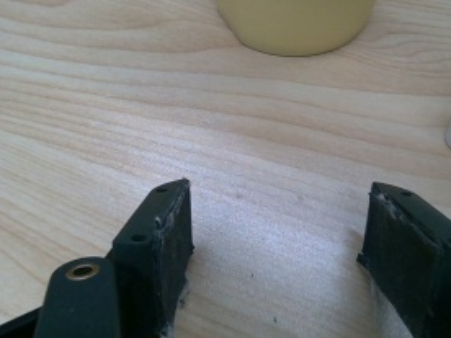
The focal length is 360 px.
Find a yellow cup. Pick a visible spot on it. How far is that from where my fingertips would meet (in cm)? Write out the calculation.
Where the fingertips would meet: pixel (277, 216), depth ≈ 11.2 cm
Yellow cup: pixel (286, 28), depth ≈ 14.0 cm
Forward = object depth - fingertip depth = 14.0 - 11.2 = 2.8 cm
Right of the fingertips ≈ 0.6 cm
Down from the fingertips ≈ -7.3 cm
Total distance = √(forward² + right² + down²) = √(2.8² + 0.6² + (-7.3)²) = 7.8 cm
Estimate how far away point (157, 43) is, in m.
0.160
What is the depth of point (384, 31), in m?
0.160
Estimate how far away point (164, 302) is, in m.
0.071
